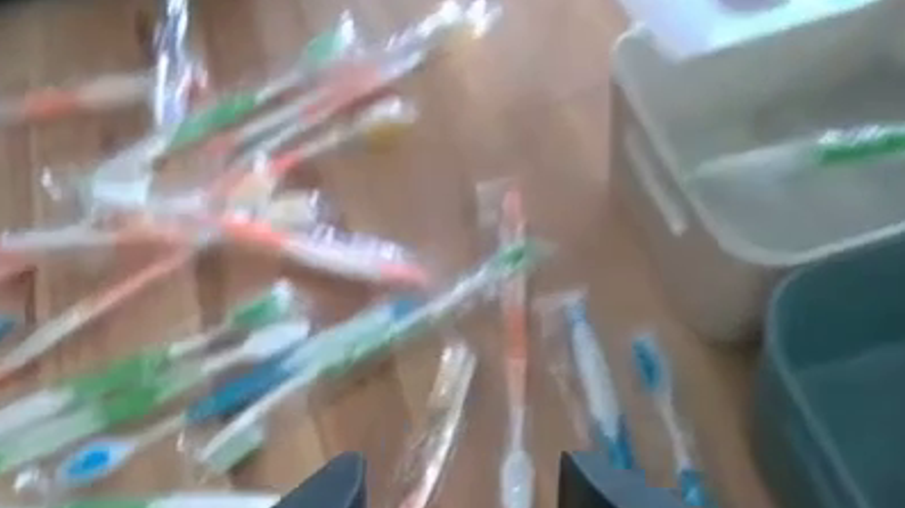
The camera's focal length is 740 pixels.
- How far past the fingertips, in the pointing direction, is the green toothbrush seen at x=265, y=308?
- 24.9 centimetres
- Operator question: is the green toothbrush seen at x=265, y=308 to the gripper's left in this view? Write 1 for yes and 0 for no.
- 1
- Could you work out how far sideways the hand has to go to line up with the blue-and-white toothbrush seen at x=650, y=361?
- Right: 10.0 centimetres
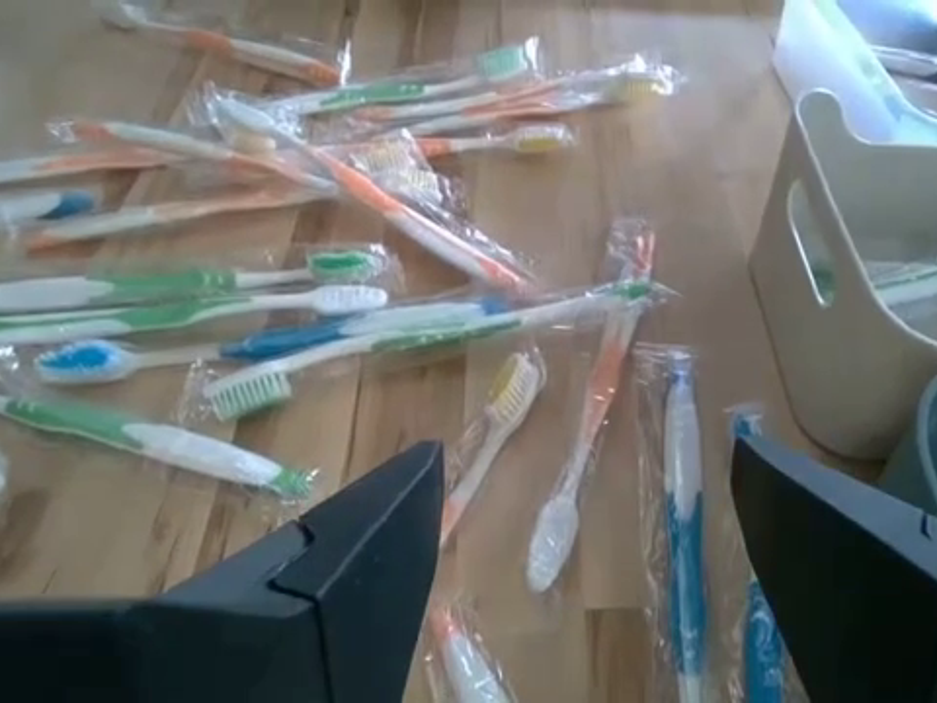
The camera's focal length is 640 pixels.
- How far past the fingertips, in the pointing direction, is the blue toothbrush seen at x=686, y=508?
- 9.8 centimetres
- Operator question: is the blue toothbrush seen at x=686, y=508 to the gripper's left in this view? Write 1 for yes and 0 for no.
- 0
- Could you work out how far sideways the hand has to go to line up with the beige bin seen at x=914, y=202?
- Right: 17.0 centimetres
